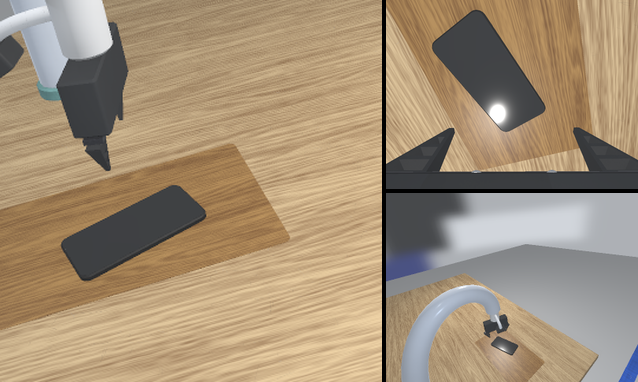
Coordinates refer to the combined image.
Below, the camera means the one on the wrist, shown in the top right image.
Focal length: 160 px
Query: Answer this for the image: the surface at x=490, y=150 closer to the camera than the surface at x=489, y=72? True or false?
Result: false
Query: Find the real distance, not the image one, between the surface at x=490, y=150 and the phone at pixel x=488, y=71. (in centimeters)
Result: 14 cm
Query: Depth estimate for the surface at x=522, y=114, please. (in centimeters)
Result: 23 cm
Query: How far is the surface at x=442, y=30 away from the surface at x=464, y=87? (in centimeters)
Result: 7 cm
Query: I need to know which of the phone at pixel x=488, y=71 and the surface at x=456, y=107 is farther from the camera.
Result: the surface at x=456, y=107
